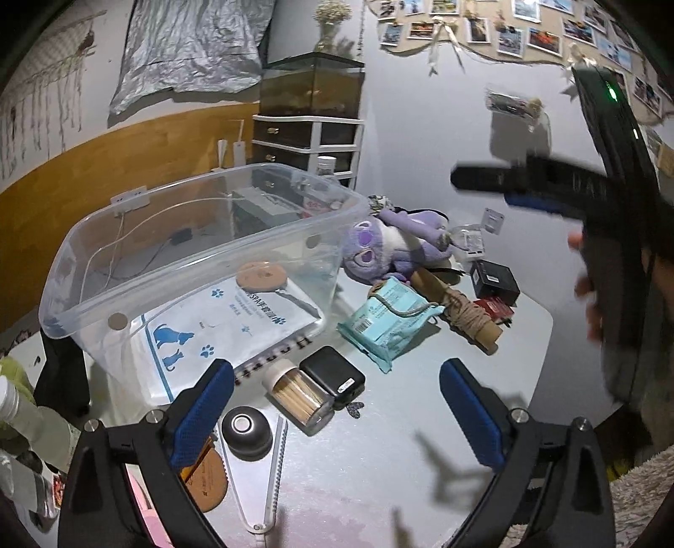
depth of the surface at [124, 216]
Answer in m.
0.286 m
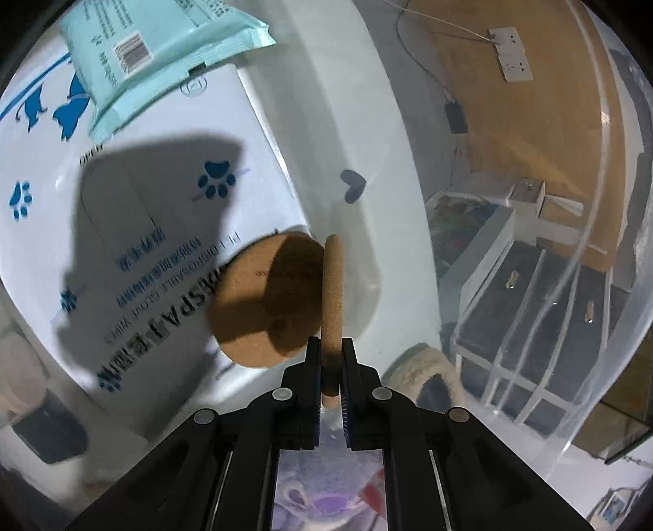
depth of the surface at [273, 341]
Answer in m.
0.137 m
